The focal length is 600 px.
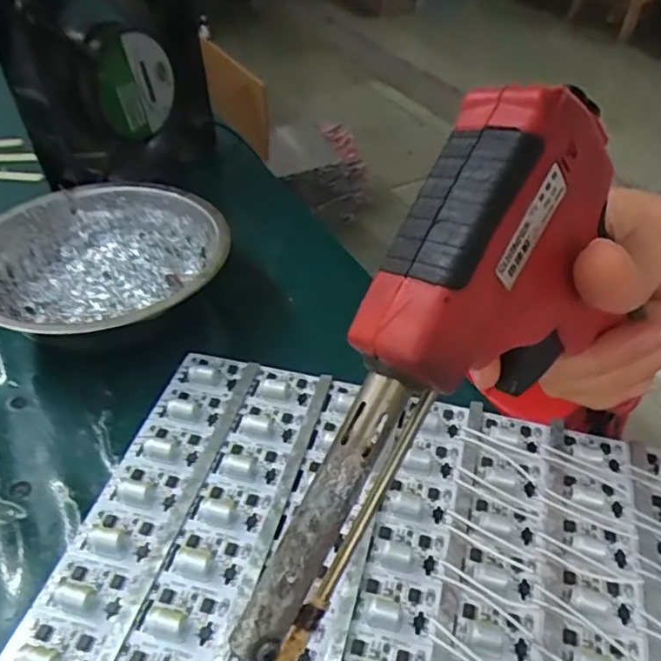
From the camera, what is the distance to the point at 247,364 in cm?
29.4

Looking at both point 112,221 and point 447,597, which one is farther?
point 112,221

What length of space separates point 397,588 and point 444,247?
127 mm

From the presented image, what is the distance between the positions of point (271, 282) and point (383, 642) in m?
0.213

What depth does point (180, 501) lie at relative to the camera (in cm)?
23.5

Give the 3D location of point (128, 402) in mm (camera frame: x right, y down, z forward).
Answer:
(-97, 35, 286)

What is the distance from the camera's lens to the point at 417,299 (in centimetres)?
15.2

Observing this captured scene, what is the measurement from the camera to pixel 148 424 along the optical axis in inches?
10.54

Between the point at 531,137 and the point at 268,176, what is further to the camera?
the point at 268,176

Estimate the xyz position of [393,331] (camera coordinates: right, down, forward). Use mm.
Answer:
(16, 1, 153)

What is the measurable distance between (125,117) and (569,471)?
1.120ft

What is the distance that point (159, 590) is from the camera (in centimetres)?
20.8

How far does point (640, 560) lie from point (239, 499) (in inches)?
6.17

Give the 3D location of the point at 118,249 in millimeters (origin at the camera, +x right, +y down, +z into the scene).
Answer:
(-114, -42, 332)

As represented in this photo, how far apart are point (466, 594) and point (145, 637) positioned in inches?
4.47

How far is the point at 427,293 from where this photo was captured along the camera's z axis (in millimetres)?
151

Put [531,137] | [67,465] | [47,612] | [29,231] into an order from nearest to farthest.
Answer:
[531,137] → [47,612] → [67,465] → [29,231]

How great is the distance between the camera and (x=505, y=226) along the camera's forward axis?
155mm

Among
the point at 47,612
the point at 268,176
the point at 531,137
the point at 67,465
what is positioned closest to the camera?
the point at 531,137

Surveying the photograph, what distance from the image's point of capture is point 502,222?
0.154 meters

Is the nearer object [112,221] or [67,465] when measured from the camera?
[67,465]

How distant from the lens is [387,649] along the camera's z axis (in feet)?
0.631

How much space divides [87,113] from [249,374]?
0.700 ft
